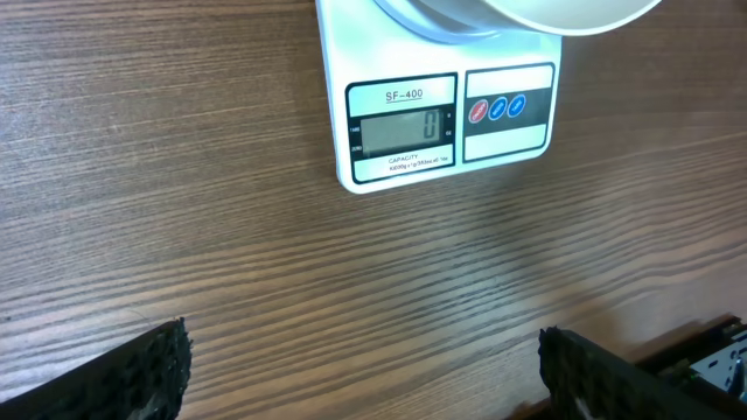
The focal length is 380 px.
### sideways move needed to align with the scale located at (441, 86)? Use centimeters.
Right 3.8cm.

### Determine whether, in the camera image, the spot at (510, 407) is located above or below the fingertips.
Below.

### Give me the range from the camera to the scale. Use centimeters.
21.3cm.

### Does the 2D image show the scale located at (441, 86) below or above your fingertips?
Above.

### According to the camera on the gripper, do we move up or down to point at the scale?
Up.

